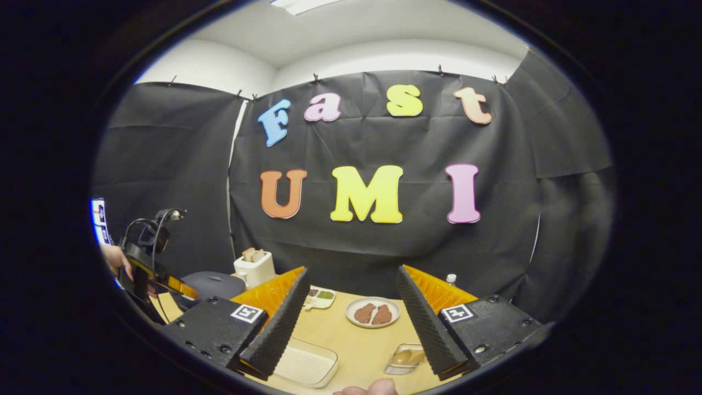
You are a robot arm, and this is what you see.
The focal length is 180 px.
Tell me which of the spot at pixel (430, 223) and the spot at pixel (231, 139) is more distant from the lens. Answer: spot at pixel (231, 139)
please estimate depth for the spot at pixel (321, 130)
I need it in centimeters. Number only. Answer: 90.1
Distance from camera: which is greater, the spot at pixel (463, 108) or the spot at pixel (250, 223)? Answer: spot at pixel (250, 223)
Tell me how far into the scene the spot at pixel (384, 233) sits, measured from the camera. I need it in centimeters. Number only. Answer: 78.9
